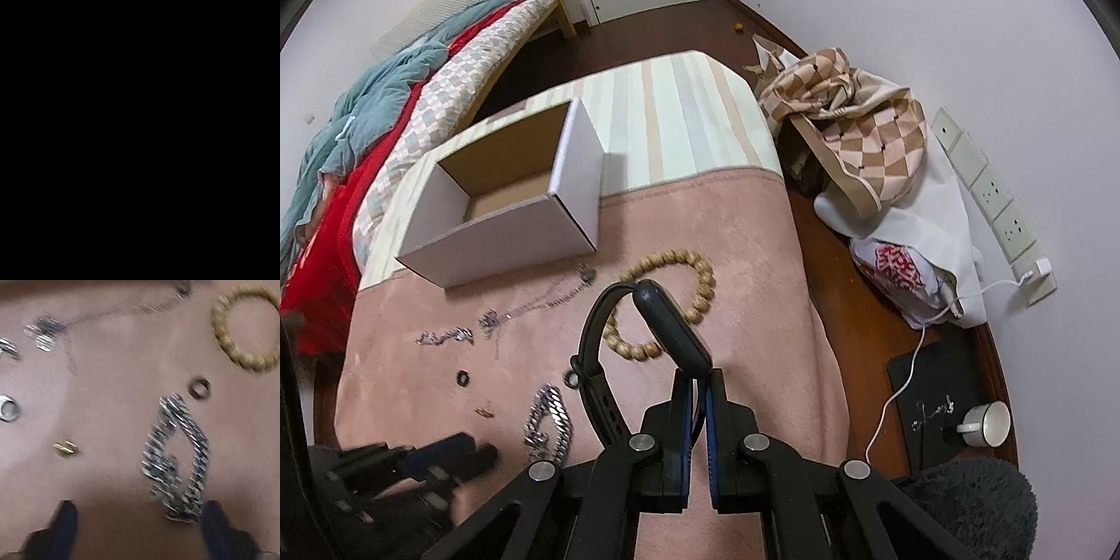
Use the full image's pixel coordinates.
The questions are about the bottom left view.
- For this image, determine the depth of the gold earring at (67, 448). I need it in centimeters. Leave out the unit.
= 14
- Out of the spot at (183, 406) and the spot at (3, 441), which is closer in?
= spot at (3, 441)
- Is it the spot at (111, 360) or the spot at (21, 491) that's farther from the camera?
= spot at (111, 360)
- From where this photo was taken, how far away is the spot at (88, 498), in centimeters? Leave out the unit.
= 14
- Work out how far the gold earring at (67, 448) is from the spot at (21, 491). I need it in centimeters. Leave out the unit.
= 3
- Which of these two is further from the camera: the spot at (255, 514), the spot at (276, 358)?
= spot at (276, 358)
- How far apart, point to point, are the spot at (88, 498) and the spot at (111, 360), in centimeters? Leave out the unit.
= 8
